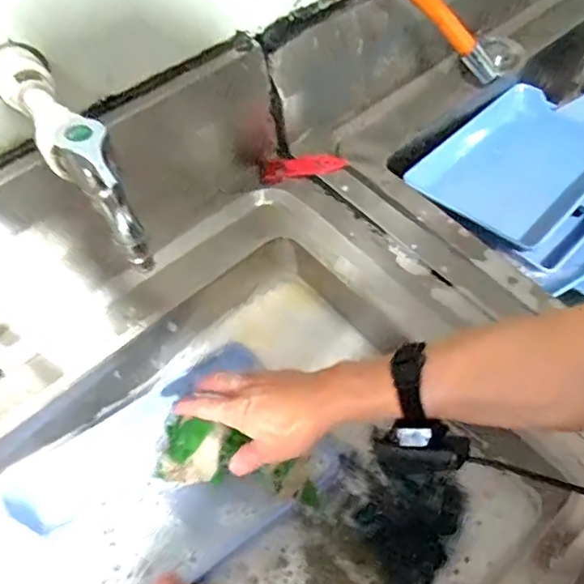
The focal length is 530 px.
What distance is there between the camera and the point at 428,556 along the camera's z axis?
52.3cm

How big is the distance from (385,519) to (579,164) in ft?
2.179

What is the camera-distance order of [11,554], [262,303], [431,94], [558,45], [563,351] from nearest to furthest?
[563,351], [11,554], [262,303], [431,94], [558,45]

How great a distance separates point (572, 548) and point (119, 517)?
440 millimetres

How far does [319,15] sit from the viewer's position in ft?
2.072

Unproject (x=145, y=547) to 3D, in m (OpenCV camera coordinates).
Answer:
(-0.142, 0.253, 0.527)

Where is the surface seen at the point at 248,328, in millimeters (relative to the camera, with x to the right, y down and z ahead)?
(-48, 46, 649)

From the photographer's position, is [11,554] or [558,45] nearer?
[11,554]

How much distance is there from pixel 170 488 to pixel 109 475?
0.068 m

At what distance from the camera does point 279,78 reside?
2.029 feet

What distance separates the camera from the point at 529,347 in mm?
341

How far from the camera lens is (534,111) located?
31.59 inches

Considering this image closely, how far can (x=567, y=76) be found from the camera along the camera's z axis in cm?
91.0

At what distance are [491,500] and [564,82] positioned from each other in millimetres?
754

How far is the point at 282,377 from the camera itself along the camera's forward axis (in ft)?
1.536

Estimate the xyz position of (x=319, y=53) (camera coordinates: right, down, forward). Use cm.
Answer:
(3.6, -26.5, 64.1)

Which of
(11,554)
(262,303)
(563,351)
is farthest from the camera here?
(262,303)

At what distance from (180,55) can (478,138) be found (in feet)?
1.753

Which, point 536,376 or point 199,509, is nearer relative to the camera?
point 536,376

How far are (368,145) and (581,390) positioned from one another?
0.465m

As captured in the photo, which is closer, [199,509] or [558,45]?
[199,509]

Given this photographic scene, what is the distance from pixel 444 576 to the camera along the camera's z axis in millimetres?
507

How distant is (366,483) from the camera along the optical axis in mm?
570
